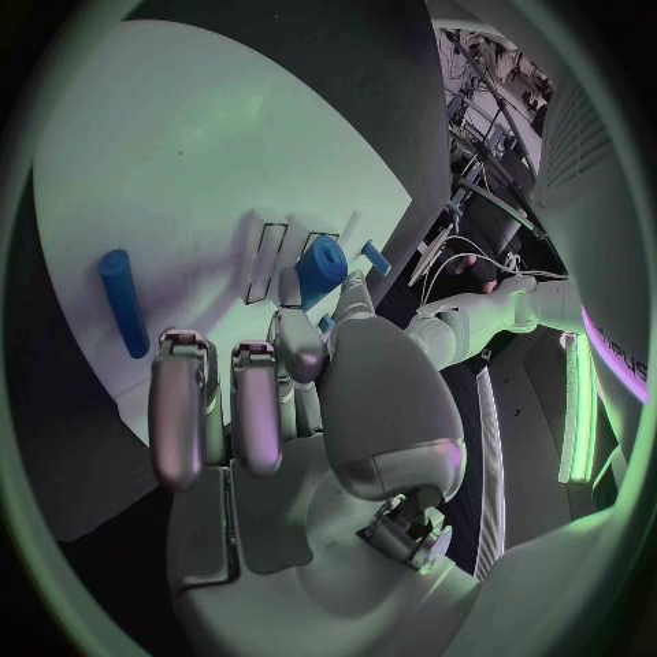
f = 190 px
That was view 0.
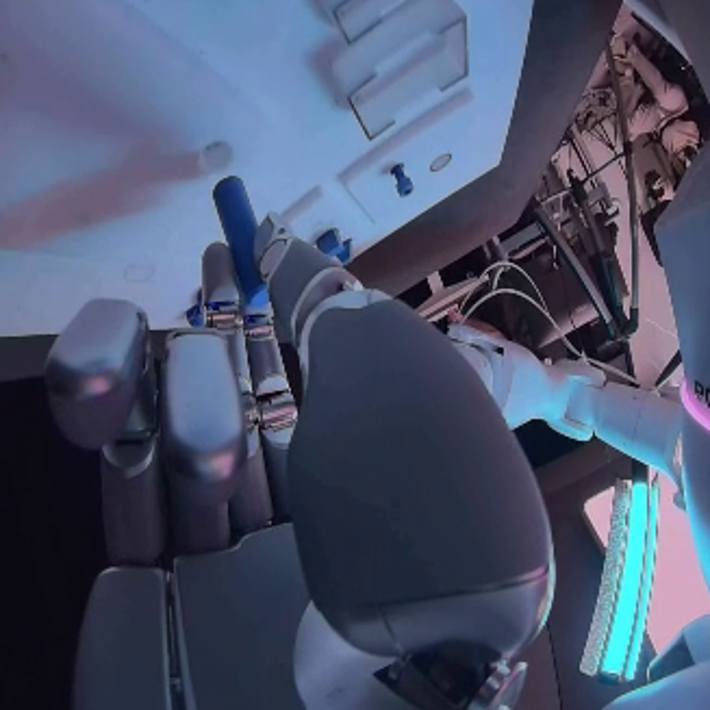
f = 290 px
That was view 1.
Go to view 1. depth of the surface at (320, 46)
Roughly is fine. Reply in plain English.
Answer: Its depth is about 10 centimeters.
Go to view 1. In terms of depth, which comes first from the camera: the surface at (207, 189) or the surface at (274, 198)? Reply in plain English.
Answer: It's the surface at (207, 189).
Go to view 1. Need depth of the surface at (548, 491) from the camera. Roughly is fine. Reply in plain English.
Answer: The depth is 280 centimeters.
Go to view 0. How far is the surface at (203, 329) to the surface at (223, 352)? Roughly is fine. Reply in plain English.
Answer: About 4 centimeters.
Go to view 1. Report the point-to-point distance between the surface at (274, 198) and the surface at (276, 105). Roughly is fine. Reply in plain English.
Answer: 7 centimeters
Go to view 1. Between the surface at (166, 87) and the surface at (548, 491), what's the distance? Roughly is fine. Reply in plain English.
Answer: That's roughly 378 centimeters.
